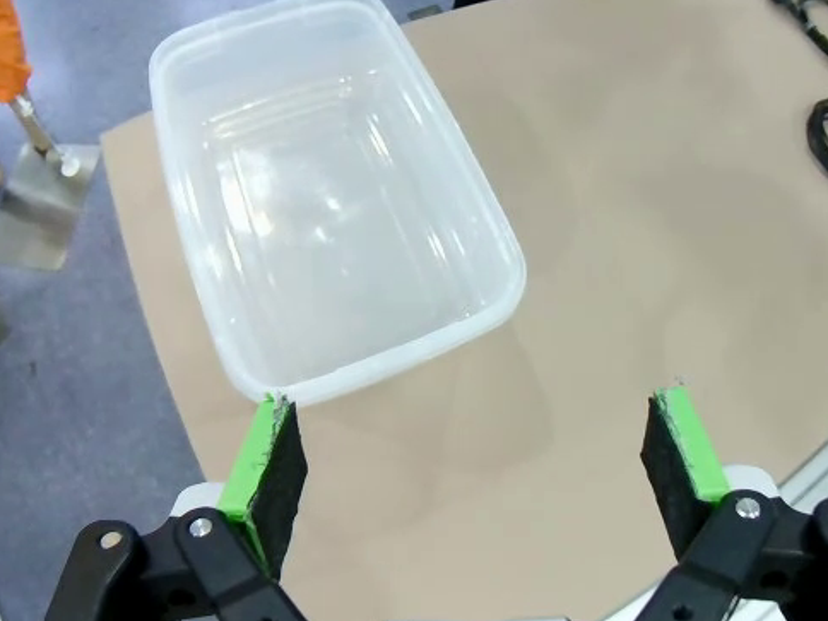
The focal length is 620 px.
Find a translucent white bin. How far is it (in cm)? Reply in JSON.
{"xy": [351, 248], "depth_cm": 51.6}
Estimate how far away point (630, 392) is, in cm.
50.5
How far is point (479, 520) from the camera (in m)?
0.441
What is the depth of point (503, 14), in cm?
68.3
